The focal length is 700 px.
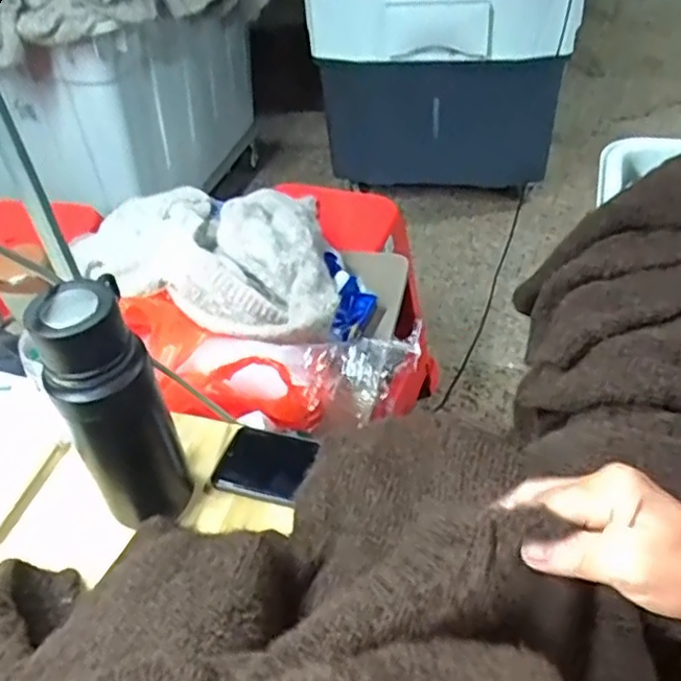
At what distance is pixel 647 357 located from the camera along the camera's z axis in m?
0.639

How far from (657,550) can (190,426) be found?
0.506 meters

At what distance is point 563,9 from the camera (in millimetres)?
1664

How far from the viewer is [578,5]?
5.434 ft

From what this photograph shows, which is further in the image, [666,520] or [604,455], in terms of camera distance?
[604,455]

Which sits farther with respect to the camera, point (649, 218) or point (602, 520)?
point (649, 218)

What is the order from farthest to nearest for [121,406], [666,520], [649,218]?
[649,218], [121,406], [666,520]

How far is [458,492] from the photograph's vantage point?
572 mm

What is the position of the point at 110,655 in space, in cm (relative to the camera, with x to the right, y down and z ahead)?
(-14.4, 19.7, 43.6)

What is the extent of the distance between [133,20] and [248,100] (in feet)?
2.391

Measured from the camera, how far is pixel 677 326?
2.141 ft

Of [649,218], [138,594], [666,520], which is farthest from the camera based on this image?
[649,218]

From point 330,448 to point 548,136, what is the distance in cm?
194.9

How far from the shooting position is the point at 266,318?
953 millimetres

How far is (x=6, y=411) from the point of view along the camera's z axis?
0.739m

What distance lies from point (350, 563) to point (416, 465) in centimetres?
11.0

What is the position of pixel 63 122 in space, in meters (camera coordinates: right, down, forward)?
(-0.638, -0.501, 1.601)

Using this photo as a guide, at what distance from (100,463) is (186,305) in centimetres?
39.9

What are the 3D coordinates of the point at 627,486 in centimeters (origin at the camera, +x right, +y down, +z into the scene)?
(13.5, 6.9, 32.8)

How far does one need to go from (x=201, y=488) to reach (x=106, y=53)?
46.20 inches

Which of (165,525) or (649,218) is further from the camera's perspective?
(649,218)

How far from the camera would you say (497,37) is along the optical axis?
1818 millimetres

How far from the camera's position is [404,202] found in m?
2.115
